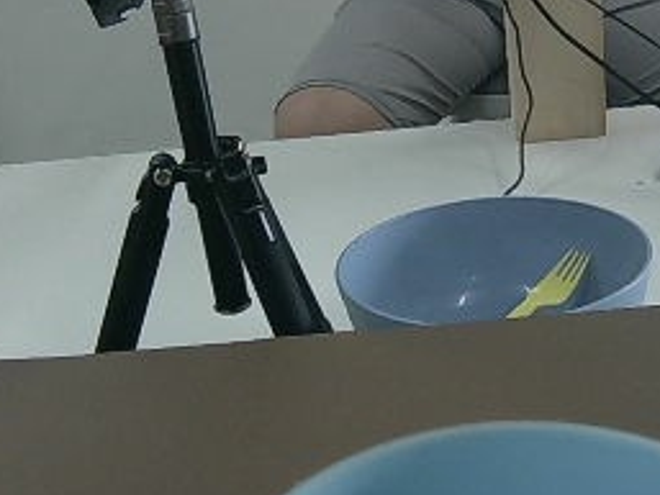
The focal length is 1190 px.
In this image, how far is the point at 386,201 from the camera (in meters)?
1.093

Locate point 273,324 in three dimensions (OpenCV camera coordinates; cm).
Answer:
(-3.2, 4.4, 69.1)

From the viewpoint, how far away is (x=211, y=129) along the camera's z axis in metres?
0.689

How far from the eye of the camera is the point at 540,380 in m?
0.575

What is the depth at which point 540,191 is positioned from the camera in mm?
1075

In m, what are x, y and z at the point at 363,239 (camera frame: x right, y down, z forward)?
(0.022, -0.005, 0.778)

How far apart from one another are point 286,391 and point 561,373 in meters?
0.137

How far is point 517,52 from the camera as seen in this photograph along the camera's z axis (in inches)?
46.50

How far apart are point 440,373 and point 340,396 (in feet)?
0.170

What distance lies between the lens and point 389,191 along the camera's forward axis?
112.1cm

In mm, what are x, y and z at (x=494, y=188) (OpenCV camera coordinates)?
(152, -55, 1093)

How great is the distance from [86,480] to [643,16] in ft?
3.564

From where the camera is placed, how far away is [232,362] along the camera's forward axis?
639 mm

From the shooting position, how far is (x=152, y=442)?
22.58 inches

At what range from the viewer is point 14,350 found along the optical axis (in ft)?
3.012
